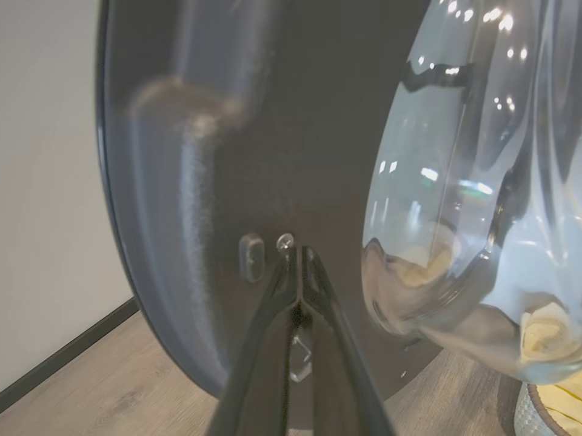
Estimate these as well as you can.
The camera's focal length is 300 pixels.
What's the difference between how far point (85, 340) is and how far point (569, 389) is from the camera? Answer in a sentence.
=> Taking point (569, 389) as the reference, point (85, 340) is farther away by 33.0 centimeters.
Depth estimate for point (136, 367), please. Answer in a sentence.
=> In this image, the depth of point (136, 367) is roughly 68.1 centimeters.
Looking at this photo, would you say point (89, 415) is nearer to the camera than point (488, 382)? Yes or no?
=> No
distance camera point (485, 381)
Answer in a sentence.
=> In this image, the depth of point (485, 381) is roughly 50.7 centimeters.
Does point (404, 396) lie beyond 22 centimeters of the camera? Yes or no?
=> Yes
